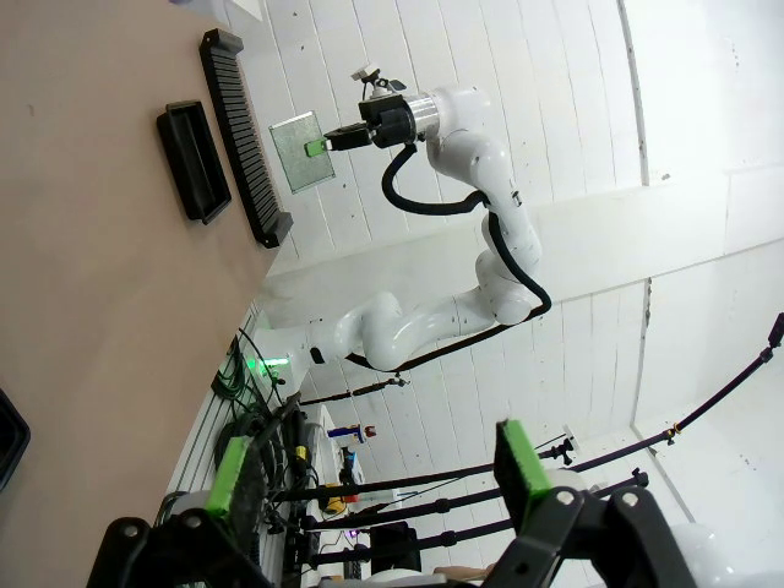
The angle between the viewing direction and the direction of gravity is 87 deg.
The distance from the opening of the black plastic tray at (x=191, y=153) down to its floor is 0.9 inches.
